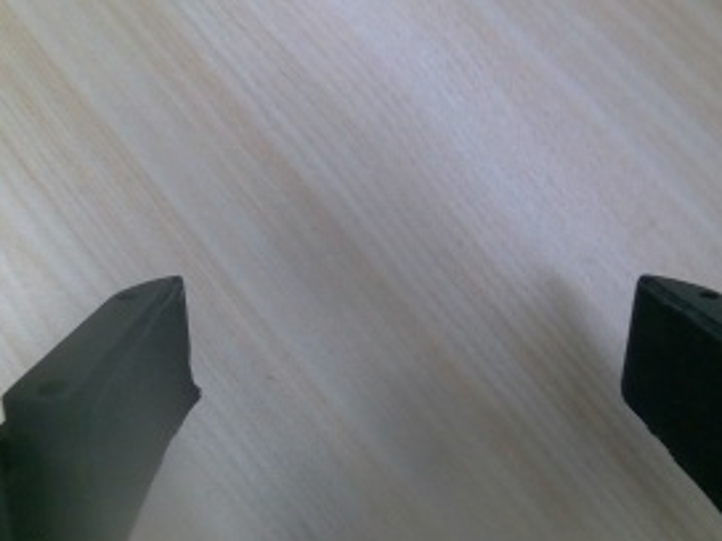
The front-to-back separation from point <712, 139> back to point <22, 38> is 2.1 centimeters.
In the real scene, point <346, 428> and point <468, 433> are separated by 2.8 centimeters, point to point.
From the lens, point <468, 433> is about 13.1 centimeters away.
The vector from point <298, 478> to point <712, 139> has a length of 11.9 centimeters.
